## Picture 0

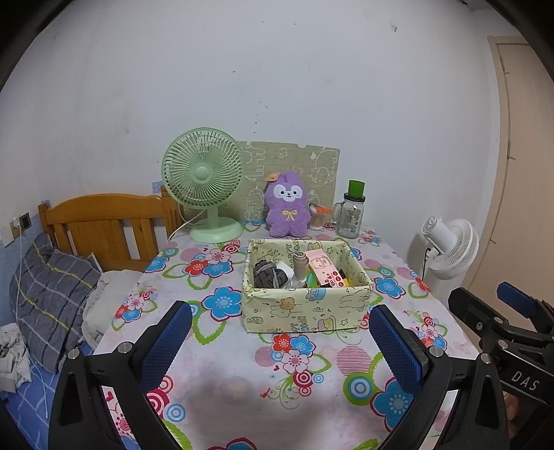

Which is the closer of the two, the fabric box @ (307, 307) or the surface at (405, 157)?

The fabric box @ (307, 307).

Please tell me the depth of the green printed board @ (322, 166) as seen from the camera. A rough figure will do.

Around 72 cm.

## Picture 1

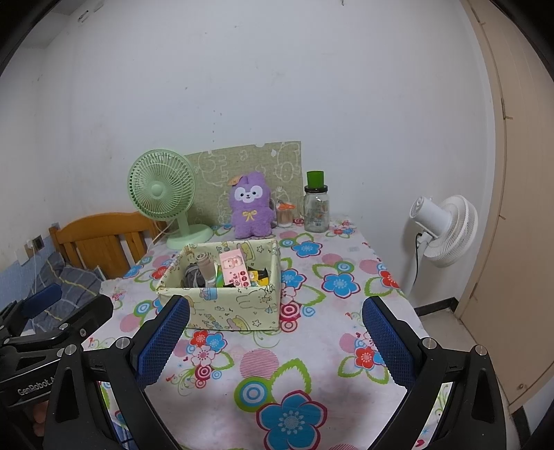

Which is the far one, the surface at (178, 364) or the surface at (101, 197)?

The surface at (101, 197).

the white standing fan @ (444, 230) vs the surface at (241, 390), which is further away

The white standing fan @ (444, 230).

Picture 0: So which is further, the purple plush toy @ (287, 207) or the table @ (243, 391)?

The purple plush toy.

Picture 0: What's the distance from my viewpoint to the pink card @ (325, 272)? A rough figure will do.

Around 34 cm.

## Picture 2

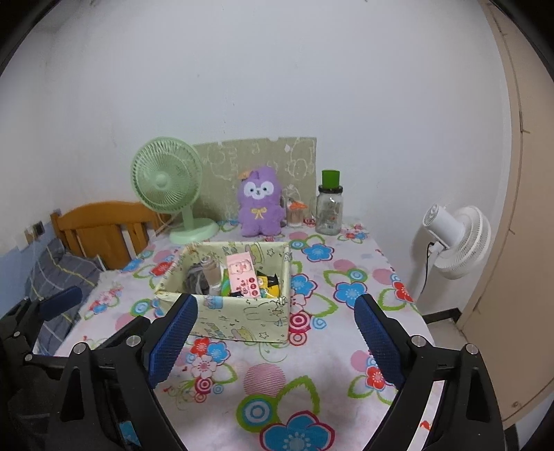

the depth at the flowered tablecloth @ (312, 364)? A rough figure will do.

Around 27 cm.

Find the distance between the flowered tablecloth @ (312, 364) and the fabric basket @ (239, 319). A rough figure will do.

Around 12 cm.

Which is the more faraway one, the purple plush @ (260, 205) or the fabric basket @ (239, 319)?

The purple plush.

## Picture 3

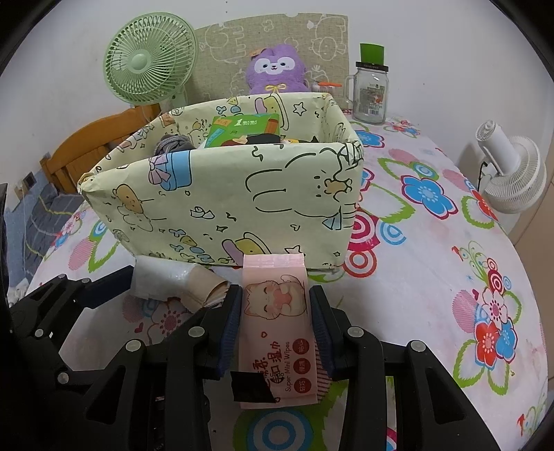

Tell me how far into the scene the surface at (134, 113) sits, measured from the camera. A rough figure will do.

Around 48 cm.

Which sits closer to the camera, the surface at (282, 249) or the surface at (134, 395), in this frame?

The surface at (134, 395).

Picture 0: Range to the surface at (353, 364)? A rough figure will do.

Around 28 cm.

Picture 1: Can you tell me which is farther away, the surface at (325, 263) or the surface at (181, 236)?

The surface at (181, 236).

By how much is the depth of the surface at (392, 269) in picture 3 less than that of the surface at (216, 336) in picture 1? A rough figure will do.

18 cm.

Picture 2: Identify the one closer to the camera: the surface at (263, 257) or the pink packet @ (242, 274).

The pink packet @ (242, 274).

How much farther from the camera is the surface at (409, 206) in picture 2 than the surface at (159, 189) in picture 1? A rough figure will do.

20 cm.

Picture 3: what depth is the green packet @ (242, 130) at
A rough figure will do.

Around 13 cm.

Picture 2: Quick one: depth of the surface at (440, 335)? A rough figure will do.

Around 95 cm.

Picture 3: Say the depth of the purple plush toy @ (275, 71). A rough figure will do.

Around 36 cm.

